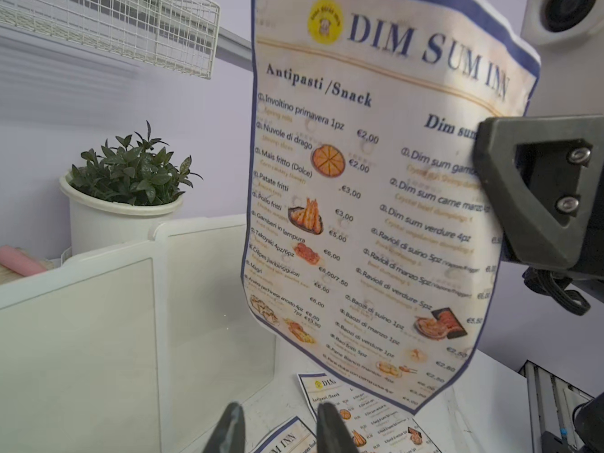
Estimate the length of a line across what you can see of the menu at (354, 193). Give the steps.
Physical size ~ 11.1 cm
Edge pixels: (249, 189), (486, 199)
Apparent size = sqrt((486 - 249)**2 + (199 - 189)**2) = 237 px
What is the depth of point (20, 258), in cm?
42.5
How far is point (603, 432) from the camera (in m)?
0.331
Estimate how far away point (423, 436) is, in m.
0.401
